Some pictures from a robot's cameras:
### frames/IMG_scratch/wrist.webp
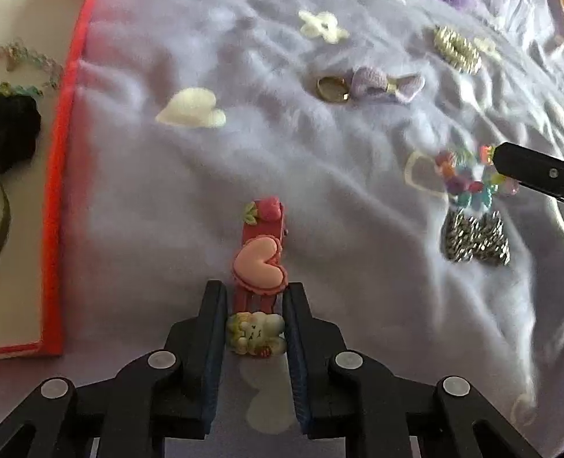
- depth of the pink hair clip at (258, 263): 4.7 inches.
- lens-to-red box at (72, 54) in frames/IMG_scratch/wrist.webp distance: 5.8 inches.
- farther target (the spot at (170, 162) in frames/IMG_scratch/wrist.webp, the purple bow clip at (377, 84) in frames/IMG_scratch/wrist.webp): The purple bow clip at (377, 84) in frames/IMG_scratch/wrist.webp.
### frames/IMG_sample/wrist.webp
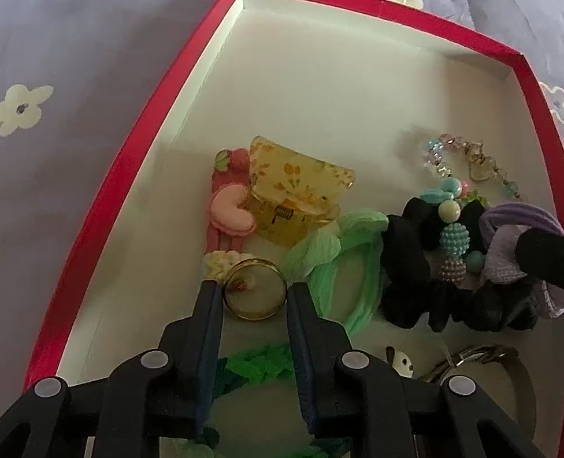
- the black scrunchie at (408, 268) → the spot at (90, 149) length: 5.9 inches.
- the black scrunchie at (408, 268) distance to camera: 4.9 inches.
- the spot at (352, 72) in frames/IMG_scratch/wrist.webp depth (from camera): 9.0 inches.
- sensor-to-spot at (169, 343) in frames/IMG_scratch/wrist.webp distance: 3.5 inches.
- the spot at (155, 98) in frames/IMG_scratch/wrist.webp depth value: 7.0 inches.
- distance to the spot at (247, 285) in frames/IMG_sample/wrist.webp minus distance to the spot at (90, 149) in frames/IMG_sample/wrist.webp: -0.9 inches.
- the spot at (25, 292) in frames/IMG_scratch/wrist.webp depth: 4.5 inches.
